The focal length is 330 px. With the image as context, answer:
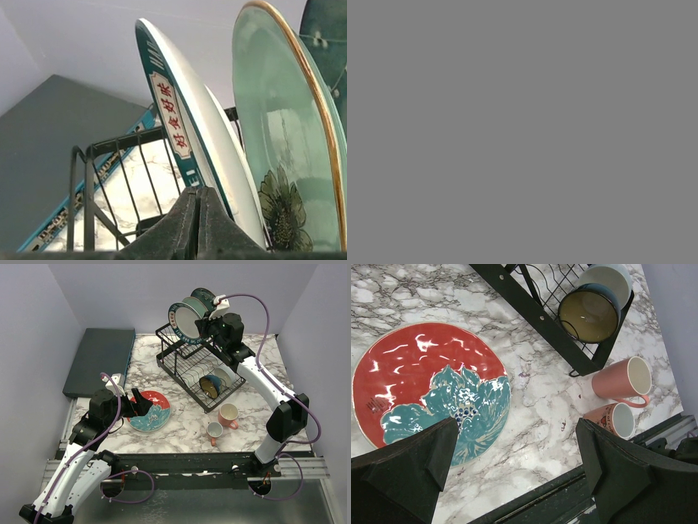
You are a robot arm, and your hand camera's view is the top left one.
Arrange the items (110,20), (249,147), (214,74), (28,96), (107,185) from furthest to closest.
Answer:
1. (28,96)
2. (107,185)
3. (110,20)
4. (214,74)
5. (249,147)

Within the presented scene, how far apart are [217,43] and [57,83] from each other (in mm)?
442

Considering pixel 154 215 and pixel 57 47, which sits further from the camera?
pixel 57 47

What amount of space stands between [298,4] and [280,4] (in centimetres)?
2.1

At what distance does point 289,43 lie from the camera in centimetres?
14.4

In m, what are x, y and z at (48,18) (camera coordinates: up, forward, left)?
(0.207, 0.663, 0.230)

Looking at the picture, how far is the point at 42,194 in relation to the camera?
57.5 centimetres

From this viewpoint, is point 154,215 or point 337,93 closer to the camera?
point 337,93

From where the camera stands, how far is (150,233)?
0.305ft

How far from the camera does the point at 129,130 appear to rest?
633 mm

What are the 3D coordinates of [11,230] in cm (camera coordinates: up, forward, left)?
(-15.8, 53.9, 25.1)

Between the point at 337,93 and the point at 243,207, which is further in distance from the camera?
the point at 337,93

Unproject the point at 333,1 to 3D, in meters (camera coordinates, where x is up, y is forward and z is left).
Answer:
(0.089, 0.222, -0.110)

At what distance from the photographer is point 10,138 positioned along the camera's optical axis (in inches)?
27.20

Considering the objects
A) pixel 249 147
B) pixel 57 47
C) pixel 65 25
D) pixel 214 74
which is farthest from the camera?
pixel 57 47

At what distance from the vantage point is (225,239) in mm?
84

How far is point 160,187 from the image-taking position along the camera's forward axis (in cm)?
58.2

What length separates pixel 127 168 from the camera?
2.060 feet

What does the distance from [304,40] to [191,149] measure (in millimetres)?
134

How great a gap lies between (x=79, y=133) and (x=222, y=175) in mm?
568

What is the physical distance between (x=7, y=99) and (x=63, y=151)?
0.234 m

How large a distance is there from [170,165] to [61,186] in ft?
0.618

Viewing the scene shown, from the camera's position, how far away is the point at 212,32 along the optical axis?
0.473 m
